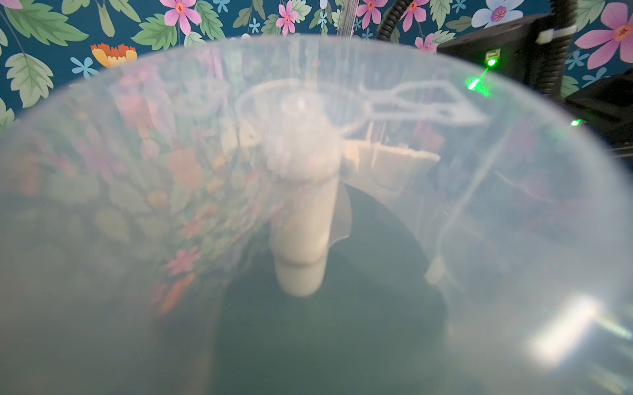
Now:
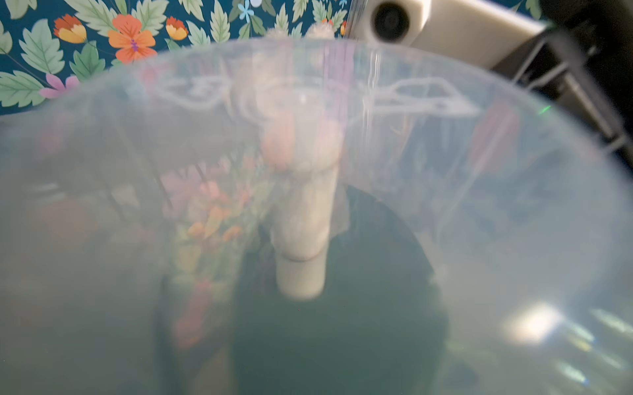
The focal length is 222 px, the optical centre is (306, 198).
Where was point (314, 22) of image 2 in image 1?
hidden
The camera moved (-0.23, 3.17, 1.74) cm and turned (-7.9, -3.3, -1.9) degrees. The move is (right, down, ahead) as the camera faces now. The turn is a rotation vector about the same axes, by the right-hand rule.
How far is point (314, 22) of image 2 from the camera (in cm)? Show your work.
Same point in image 1: hidden, so can't triangulate
Depth ≈ 60.6 cm
